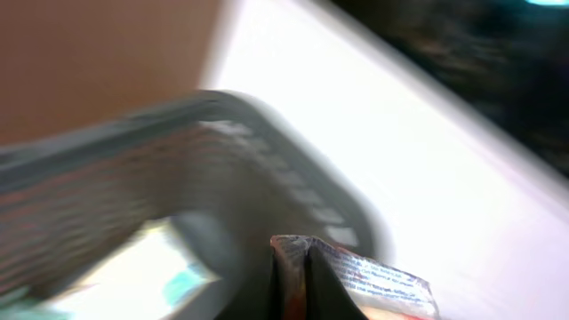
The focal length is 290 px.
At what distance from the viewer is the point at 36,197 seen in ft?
0.836

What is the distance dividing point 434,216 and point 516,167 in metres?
0.154

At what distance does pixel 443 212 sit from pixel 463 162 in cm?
10.3

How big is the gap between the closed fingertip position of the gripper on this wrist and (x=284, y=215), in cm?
35.4

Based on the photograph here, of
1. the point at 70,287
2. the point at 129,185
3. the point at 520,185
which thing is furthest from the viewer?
the point at 520,185

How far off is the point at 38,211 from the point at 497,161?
1.949 feet

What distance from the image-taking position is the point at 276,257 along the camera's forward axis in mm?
85

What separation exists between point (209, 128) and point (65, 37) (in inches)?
12.35

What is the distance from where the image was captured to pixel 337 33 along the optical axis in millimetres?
524

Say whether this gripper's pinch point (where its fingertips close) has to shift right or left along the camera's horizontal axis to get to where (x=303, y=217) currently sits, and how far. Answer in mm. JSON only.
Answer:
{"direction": "right", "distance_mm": 26}

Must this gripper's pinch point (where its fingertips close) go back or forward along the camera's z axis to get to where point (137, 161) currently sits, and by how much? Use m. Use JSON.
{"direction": "forward", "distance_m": 0.228}

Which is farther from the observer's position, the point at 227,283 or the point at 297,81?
the point at 297,81

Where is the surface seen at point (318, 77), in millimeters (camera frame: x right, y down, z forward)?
(63, -162, 566)

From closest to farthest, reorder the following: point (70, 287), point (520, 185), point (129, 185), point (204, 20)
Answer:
point (129, 185)
point (70, 287)
point (520, 185)
point (204, 20)

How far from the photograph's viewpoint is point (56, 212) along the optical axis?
0.283 meters

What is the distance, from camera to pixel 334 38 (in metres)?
0.524

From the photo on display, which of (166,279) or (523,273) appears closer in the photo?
(166,279)

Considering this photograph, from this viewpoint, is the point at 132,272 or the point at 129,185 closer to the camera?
the point at 129,185

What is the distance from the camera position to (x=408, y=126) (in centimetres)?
50.3

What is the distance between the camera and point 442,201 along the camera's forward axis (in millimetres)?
515

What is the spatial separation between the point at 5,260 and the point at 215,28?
1.820 ft

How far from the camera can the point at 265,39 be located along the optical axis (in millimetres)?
605

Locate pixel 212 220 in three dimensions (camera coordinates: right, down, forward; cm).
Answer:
(-13.5, 11.0, 52.3)

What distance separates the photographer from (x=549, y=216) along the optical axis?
0.433 metres

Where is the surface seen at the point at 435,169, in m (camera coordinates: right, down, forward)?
(0.259, 0.016, 0.502)

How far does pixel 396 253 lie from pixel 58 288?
58.3 centimetres

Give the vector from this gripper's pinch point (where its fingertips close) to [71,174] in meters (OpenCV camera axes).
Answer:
(-0.199, -0.020, 0.170)
